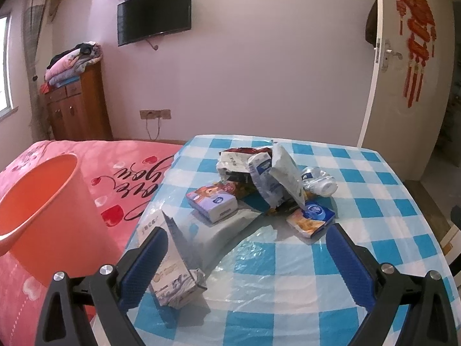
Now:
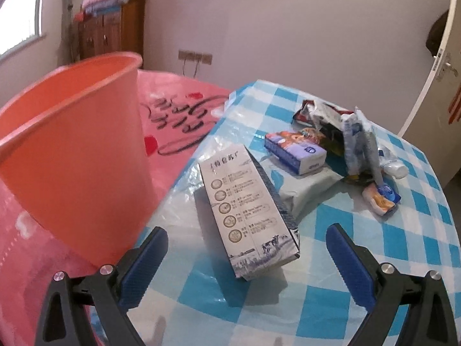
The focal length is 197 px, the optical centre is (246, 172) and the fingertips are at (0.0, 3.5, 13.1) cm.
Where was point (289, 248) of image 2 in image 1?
[188, 283]
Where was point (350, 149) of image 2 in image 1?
[261, 187]
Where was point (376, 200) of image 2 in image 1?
[300, 225]
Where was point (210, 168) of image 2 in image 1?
[141, 231]
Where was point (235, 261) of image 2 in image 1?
[158, 295]
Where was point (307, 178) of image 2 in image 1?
[219, 224]
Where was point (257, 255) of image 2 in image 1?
[170, 289]
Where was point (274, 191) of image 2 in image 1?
[184, 242]
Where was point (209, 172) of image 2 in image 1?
[141, 234]
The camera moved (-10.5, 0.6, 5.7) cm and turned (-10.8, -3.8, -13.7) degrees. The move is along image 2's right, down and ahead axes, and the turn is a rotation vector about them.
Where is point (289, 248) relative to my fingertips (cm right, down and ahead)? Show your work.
Match in image 1: (188, 283)
Lens distortion: too large to triangulate
Estimated depth ≈ 14.4 cm
Right of the camera ≈ 3.3 cm
Down from the camera ≈ 6.0 cm
From the fingertips = (right, down, depth) - fingertips = (3.3, 6.0, 14.4) - (0.0, 3.5, 13.1) = (3.3, 2.5, 1.3) cm
Between the fingers? no
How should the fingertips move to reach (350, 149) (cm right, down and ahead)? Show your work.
Match in image 1: (261, 187)
Lens distortion: too large to triangulate
Estimated depth ≈ 25.3 cm
Right of the camera ≈ 15.0 cm
Down from the camera ≈ -3.3 cm
From the fingertips = (right, down, depth) - fingertips = (15.0, -3.3, 25.3) - (0.0, 3.5, 13.1) = (15.0, -6.8, 12.2) cm
Between the fingers? no
